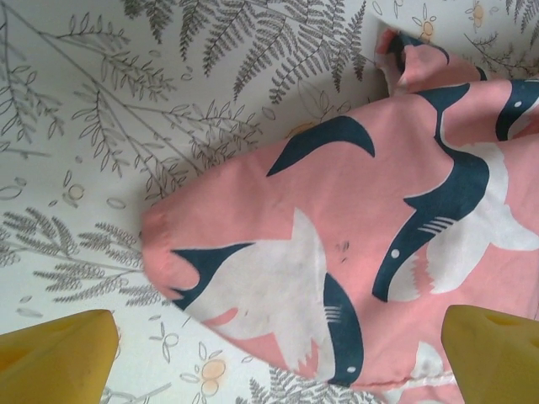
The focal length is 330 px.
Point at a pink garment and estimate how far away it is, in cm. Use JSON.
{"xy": [324, 250], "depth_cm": 15.9}
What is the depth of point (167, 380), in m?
0.16
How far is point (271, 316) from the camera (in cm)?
15.8
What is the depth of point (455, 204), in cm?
15.8
